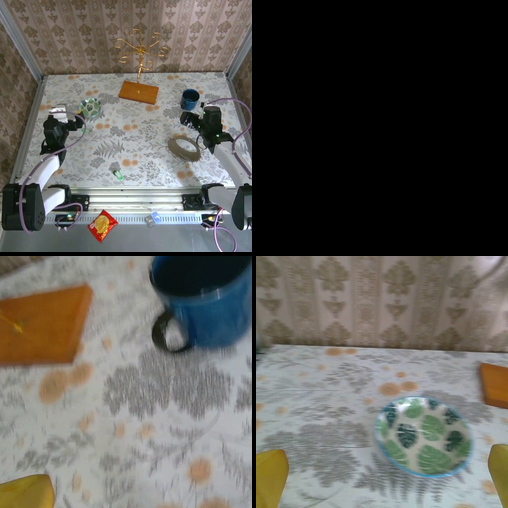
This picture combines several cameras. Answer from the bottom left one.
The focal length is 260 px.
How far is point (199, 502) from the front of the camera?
21.1 cm

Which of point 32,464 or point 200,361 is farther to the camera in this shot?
point 32,464

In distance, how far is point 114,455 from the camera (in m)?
0.266

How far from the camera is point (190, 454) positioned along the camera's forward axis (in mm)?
231

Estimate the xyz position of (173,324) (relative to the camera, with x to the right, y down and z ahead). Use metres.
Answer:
(0.056, -0.068, 0.300)

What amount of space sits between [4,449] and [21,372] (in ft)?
0.354

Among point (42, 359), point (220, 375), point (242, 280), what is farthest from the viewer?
point (42, 359)

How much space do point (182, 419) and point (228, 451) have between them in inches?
2.07

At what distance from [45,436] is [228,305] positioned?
0.807 ft

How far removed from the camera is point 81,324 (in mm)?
361

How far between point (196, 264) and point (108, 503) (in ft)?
0.807

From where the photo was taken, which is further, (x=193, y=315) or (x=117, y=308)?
(x=117, y=308)

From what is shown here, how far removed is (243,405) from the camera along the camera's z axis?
0.226 m

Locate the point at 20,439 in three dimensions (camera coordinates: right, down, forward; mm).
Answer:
(-126, 71, 333)

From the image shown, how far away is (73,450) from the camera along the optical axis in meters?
0.291

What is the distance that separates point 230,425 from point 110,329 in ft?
0.642

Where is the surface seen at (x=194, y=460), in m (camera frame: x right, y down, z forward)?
(0.062, 0.071, 0.227)

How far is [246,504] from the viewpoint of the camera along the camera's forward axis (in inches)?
7.63

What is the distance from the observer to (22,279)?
0.492 m

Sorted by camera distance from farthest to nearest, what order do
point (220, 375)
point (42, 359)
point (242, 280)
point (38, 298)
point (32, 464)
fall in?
1. point (38, 298)
2. point (42, 359)
3. point (32, 464)
4. point (220, 375)
5. point (242, 280)

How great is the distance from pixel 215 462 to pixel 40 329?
29.1 cm

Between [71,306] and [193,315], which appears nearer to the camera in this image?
[193,315]

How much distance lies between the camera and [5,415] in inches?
14.27
